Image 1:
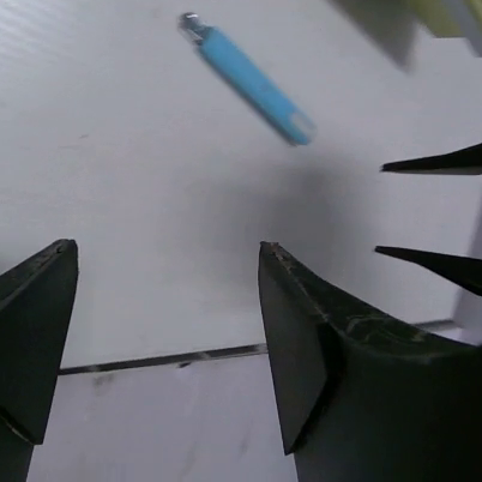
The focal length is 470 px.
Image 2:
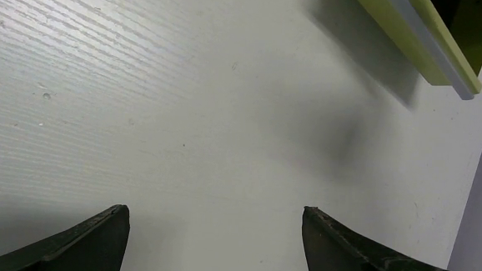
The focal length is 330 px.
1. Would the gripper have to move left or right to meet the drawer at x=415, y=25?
Right.
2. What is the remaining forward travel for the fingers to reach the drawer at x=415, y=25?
21.6 centimetres.
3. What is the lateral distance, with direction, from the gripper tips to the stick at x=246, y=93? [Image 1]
4.6 centimetres to the right.
